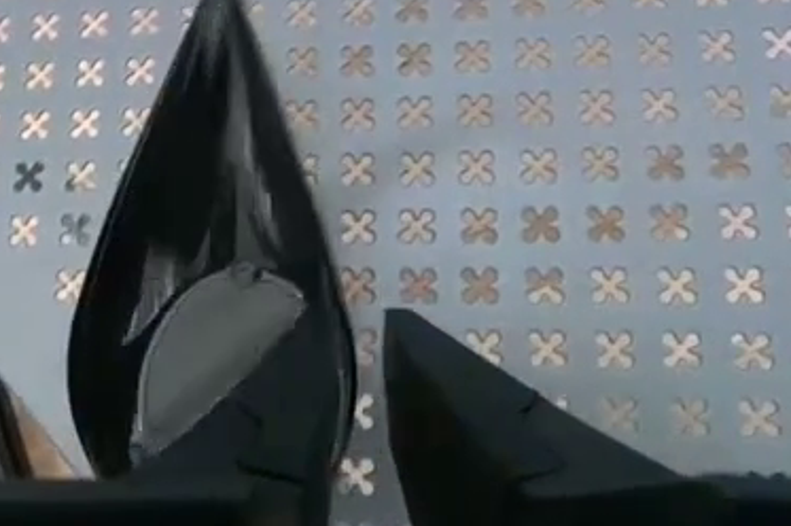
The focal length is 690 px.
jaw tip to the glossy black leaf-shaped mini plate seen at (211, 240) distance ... 3.3cm
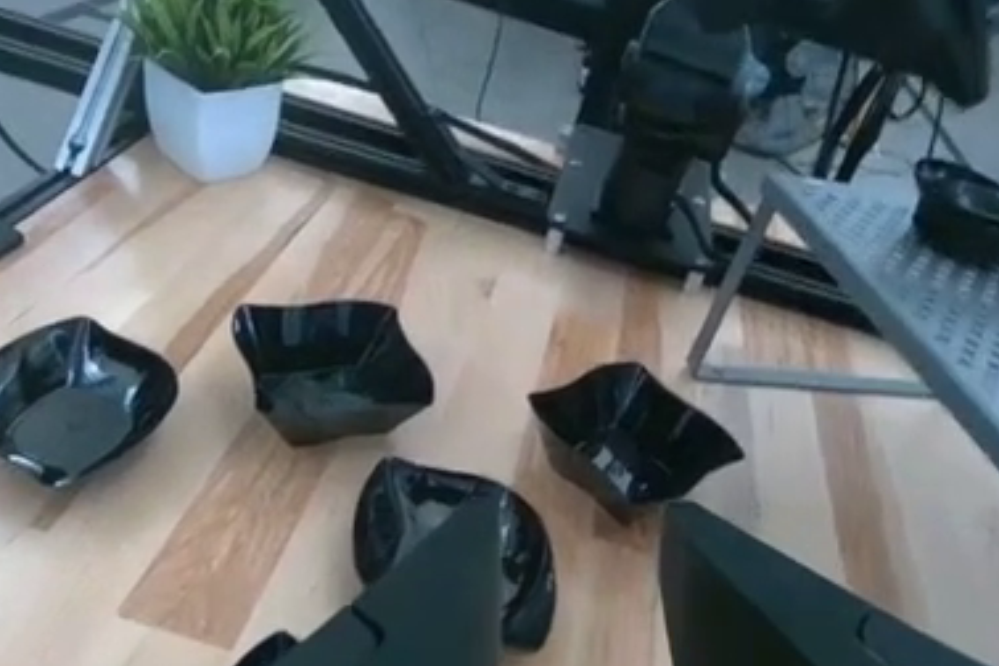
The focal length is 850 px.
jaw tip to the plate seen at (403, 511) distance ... 26.8cm
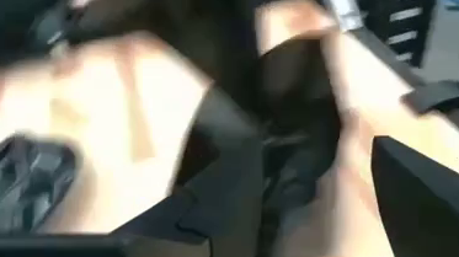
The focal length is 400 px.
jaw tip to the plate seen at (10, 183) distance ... 24.9cm
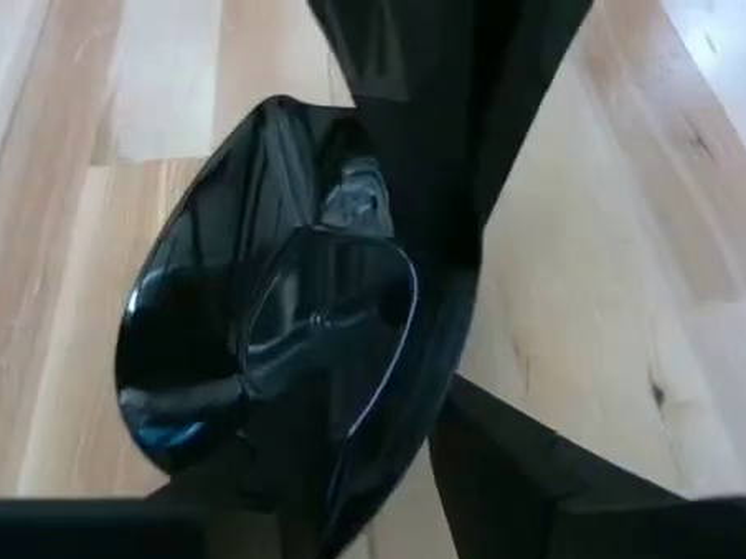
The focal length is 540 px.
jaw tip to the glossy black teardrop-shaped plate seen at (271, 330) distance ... 2.7cm
